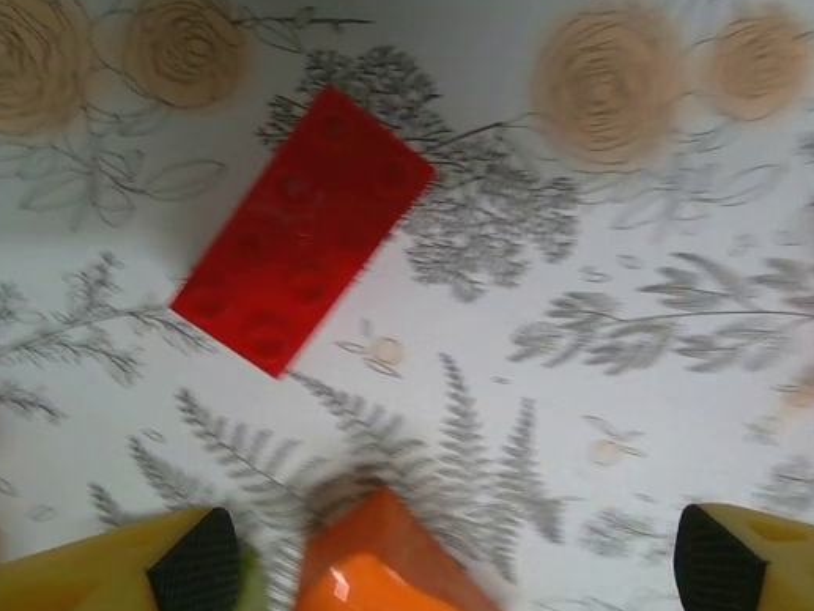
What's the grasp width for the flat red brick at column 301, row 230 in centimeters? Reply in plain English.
That'd be about 3.1 cm.

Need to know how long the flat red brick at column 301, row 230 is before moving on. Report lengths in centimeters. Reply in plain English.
Maybe 6.3 cm.

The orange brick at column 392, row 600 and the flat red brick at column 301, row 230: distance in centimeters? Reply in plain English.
Roughly 9.5 cm.

